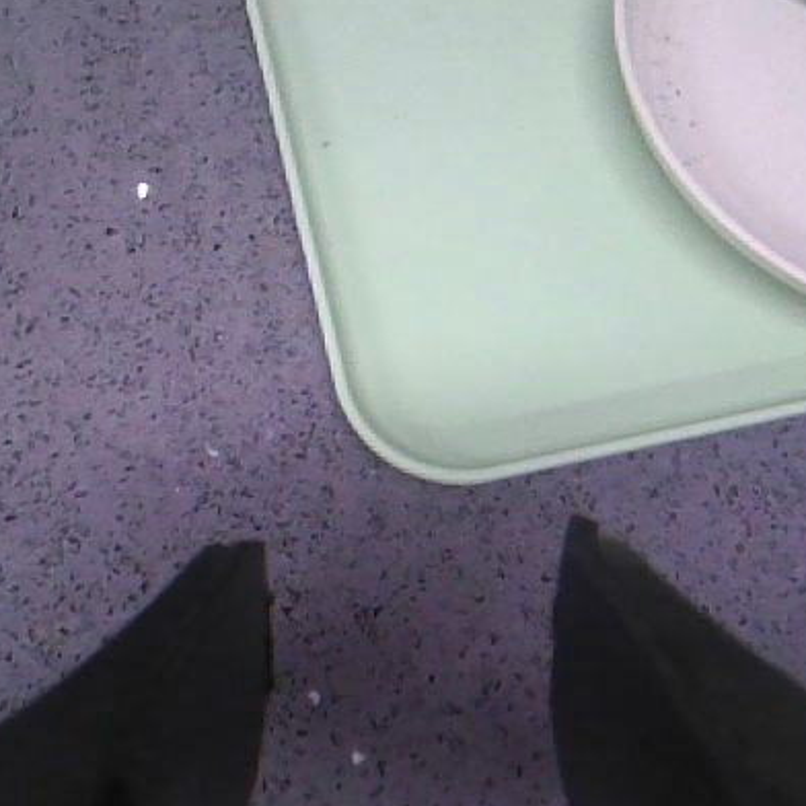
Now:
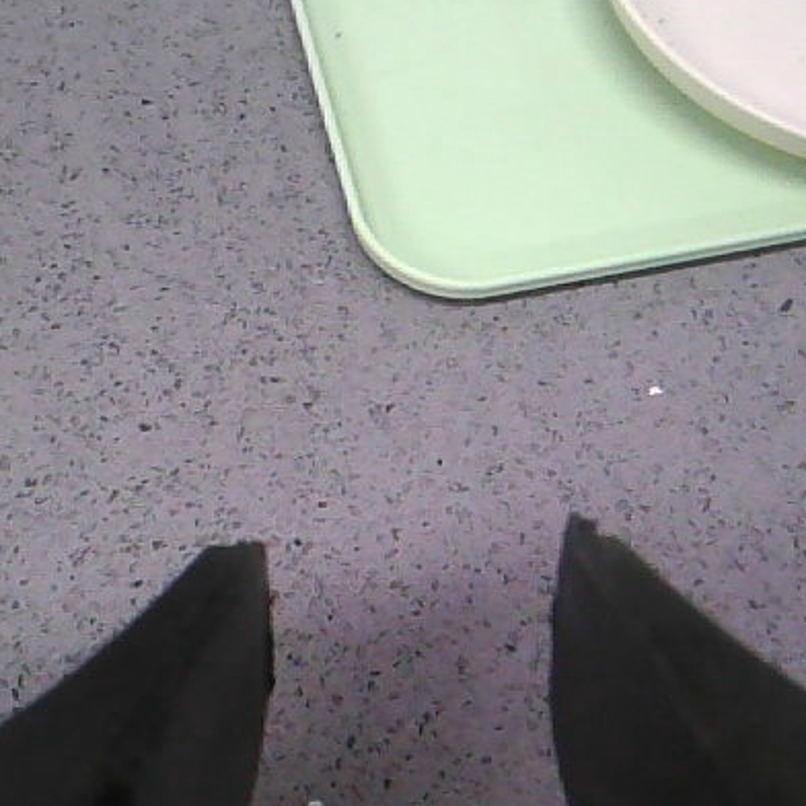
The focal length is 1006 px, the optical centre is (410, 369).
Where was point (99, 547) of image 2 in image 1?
hidden
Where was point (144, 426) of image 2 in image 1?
hidden
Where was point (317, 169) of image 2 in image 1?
[302, 313]
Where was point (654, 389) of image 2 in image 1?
hidden
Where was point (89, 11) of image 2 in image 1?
[48, 114]
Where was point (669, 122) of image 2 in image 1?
[695, 248]
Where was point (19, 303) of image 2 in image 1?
out of view
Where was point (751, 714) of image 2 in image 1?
on the gripper
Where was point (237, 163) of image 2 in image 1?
[213, 307]
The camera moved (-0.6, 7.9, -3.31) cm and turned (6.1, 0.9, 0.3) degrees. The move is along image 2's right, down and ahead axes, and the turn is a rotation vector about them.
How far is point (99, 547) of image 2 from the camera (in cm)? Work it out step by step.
In image 1: hidden, so can't triangulate
Depth ≈ 25.8 cm
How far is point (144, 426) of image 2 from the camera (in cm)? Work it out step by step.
In image 1: hidden, so can't triangulate
Depth ≈ 27.5 cm
